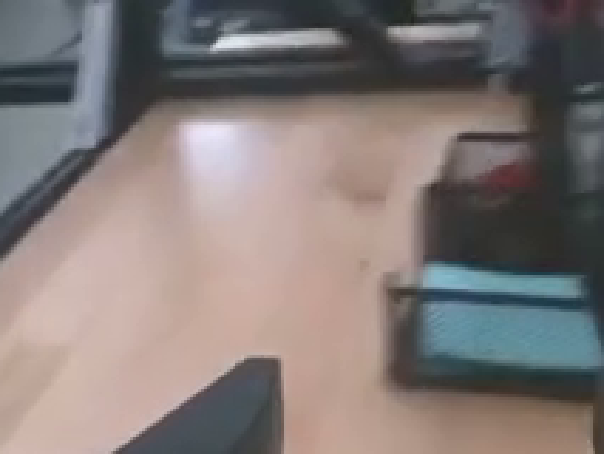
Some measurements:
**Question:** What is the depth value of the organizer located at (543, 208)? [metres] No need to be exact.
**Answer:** roughly 0.46 metres

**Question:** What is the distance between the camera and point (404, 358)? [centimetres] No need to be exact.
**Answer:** roughly 41 centimetres

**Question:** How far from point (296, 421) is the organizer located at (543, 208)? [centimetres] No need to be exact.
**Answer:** roughly 17 centimetres

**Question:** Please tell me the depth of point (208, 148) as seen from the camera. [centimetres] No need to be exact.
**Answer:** roughly 69 centimetres

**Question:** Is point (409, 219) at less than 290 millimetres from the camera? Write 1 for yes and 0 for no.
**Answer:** 0

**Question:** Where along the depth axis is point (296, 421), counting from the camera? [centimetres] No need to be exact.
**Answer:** roughly 40 centimetres

